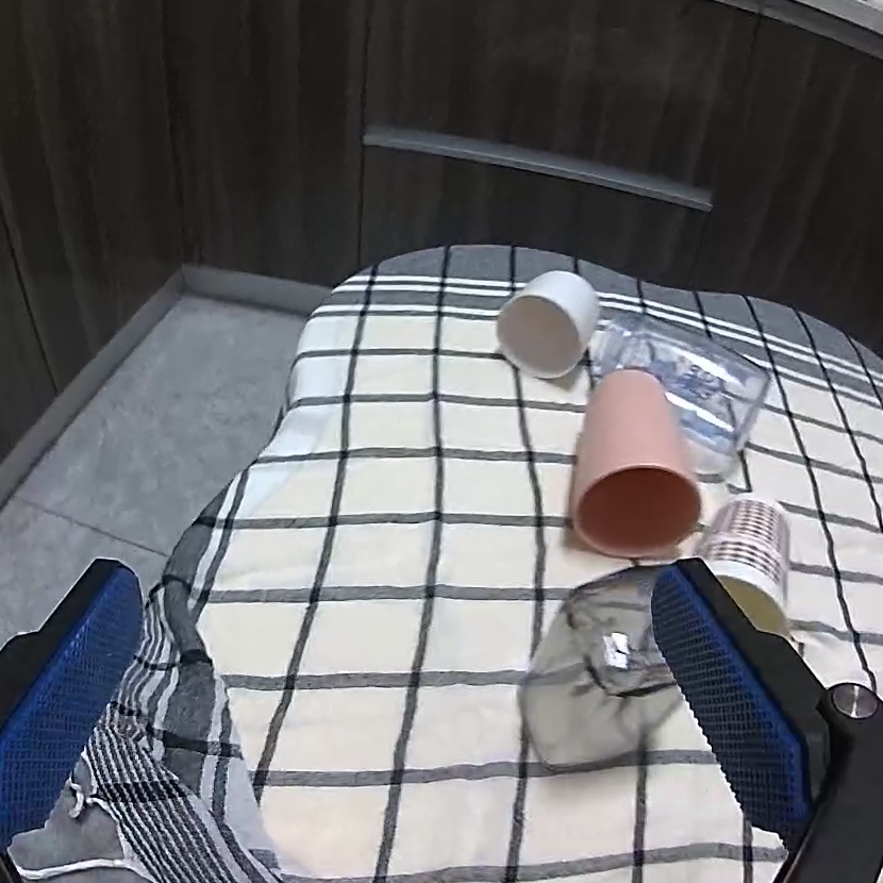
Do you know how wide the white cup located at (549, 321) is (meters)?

Approximately 0.065 meters.

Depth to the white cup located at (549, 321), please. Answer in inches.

Somewhere near 18.4 inches.

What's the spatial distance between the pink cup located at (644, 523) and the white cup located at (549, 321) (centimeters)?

~16.7 centimeters

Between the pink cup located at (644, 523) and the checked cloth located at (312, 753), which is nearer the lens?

The checked cloth is closer to the camera.

